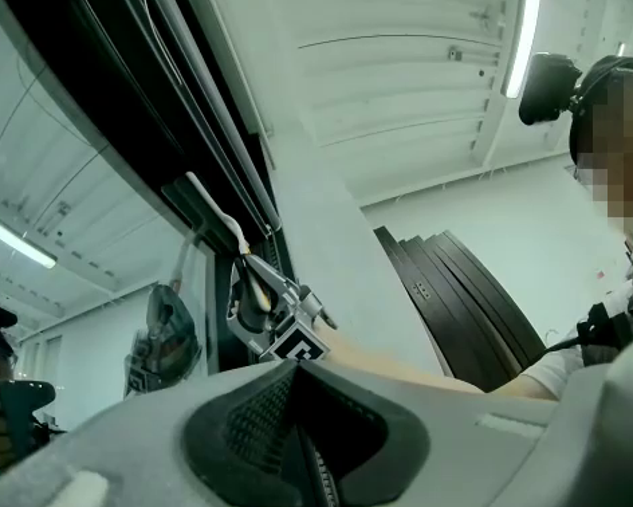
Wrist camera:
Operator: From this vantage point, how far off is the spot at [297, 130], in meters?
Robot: around 0.930 m
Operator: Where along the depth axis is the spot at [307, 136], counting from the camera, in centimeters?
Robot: around 88.7 cm
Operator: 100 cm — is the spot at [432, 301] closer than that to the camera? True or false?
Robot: true
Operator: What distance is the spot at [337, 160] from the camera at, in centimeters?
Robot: around 159.3 cm
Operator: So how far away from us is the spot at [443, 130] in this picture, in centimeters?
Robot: around 157.8 cm
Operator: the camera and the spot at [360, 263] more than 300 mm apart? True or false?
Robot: true
